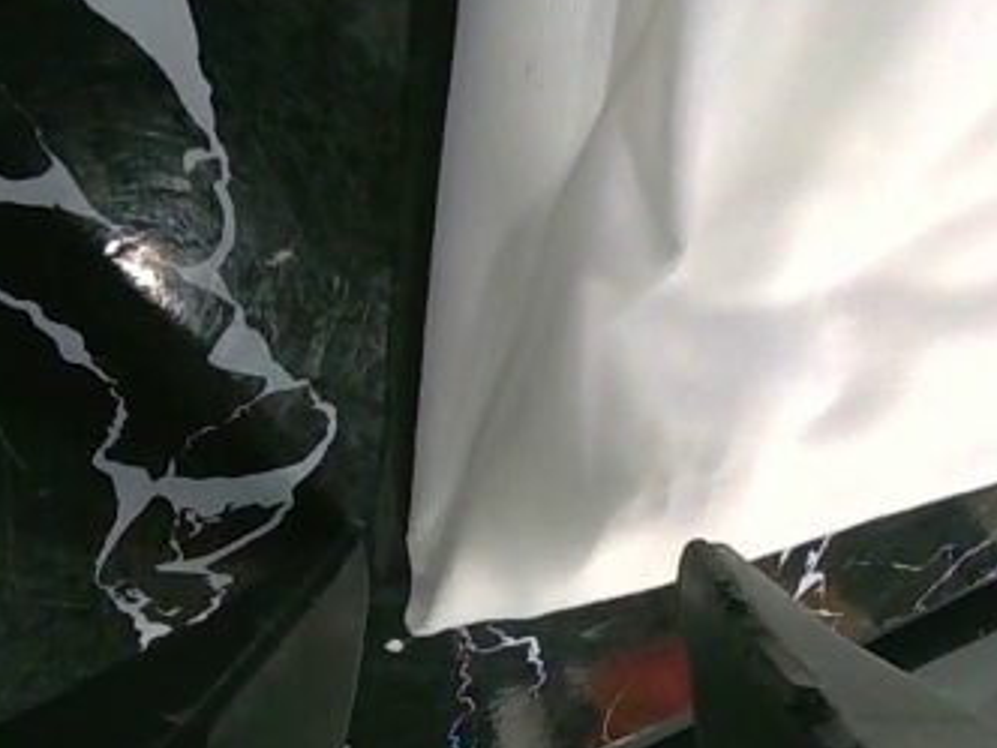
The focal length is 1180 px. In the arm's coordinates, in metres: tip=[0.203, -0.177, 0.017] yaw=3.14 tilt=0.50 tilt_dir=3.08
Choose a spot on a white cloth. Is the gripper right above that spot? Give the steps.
White cloth: at (962, 58)
Where the gripper would land: (508, 558)
Gap right in the image ~ 0.050 m
Gap up in the image ~ 0.060 m
Image right, in the arm's axes = (cos(yaw), sin(yaw)) = (cos(3.14), sin(3.14)) = (-1.000, 0.002)
Image up, in the arm's axes = (-sin(yaw), cos(yaw)) = (-0.002, -1.000)
Move = gap right * image right + gap up * image up = 0.050 * (-1.000, 0.002) + 0.060 * (-0.002, -1.000) = (-0.050, -0.060) m
New position = tip + move = (0.203, -0.177) + (-0.050, -0.060) = (0.153, -0.237) m
Distance to move = sqrt((-0.050)**2 + (-0.060)**2) = 0.078 m
Lined up (within 0.02 m)? 0.078 >= 0.02, so no
